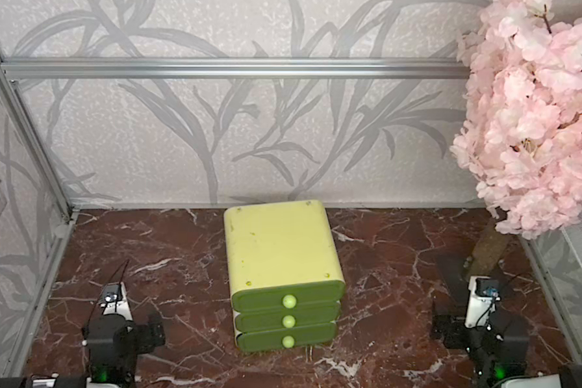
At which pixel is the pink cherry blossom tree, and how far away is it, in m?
(580, 113), 0.681 m
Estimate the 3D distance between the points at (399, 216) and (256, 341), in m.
0.530
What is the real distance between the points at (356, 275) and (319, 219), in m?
0.247
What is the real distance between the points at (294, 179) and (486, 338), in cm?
62.4
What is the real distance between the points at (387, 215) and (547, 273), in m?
0.406
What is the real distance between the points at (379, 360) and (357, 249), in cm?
29.3
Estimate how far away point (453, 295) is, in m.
1.066
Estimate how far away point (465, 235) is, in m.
1.187
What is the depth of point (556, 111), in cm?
66.2
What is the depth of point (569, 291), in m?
1.093
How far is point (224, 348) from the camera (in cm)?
98.0
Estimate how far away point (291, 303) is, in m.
0.826
